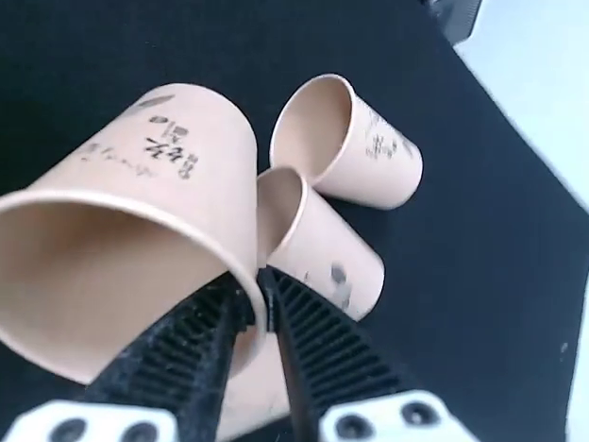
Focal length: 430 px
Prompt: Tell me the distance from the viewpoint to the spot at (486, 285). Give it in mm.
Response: Around 389 millimeters.

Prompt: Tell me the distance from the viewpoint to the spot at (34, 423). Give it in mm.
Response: Around 73 millimeters.

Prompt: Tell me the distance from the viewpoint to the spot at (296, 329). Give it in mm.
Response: Around 105 millimeters.

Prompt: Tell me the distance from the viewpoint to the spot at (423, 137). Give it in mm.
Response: Around 363 millimeters.

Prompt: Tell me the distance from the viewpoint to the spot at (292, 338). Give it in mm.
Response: Around 103 millimeters.

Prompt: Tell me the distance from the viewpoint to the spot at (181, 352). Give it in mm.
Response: Around 96 millimeters.

